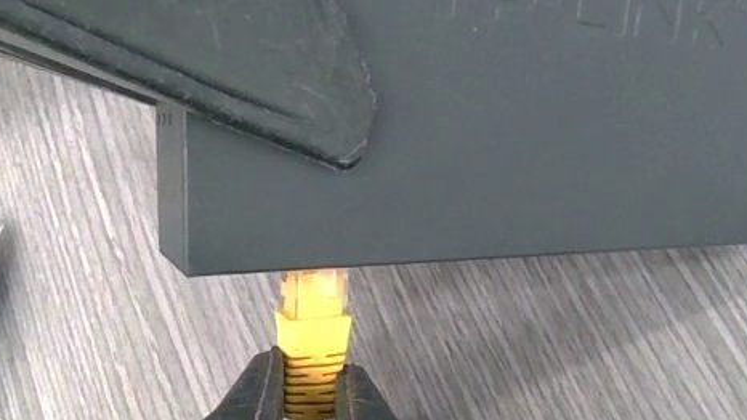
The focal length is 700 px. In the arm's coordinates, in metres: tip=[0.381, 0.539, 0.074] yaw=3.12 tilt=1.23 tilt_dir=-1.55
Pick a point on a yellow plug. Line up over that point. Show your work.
Yellow plug: at (310, 329)
Spot straight below the gripper: (310, 375)
Offset right in the picture ≈ 0.002 m
Offset up in the picture ≈ 0.007 m
Picture right, in the arm's axes = (cos(yaw), sin(yaw)) = (cos(3.12), sin(3.12)) = (-1.000, 0.022)
Picture up, in the arm's axes = (-sin(yaw), cos(yaw)) = (-0.022, -1.000)
Move = offset right × picture right + offset up × picture up = 0.002 × (-1.000, 0.022) + 0.007 × (-0.022, -1.000) = (-0.002, -0.007) m
Target = tip + move = (0.381, 0.539) + (-0.002, -0.007) = (0.379, 0.532) m
Distance to move = √((-0.002)² + (-0.007)²) = 0.007 m
Lined up to begin with (within 0.02 m)? 0.007 < 0.02, so yes
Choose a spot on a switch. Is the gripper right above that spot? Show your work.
Switch: at (539, 87)
Spot straight below the gripper: (310, 375)
Offset right in the picture ≈ 0.046 m
Offset up in the picture ≈ 0.046 m
Picture right, in the arm's axes = (cos(yaw), sin(yaw)) = (cos(3.12), sin(3.12)) = (-1.000, 0.022)
Picture up, in the arm's axes = (-sin(yaw), cos(yaw)) = (-0.022, -1.000)
Move = offset right × picture right + offset up × picture up = 0.046 × (-1.000, 0.022) + 0.046 × (-0.022, -1.000) = (-0.047, -0.045) m
Target = tip + move = (0.381, 0.539) + (-0.047, -0.045) = (0.334, 0.494) m
Distance to move = √((-0.047)² + (-0.045)²) = 0.065 m
Lined up (within 0.02 m)? 0.065 ≥ 0.02, so no
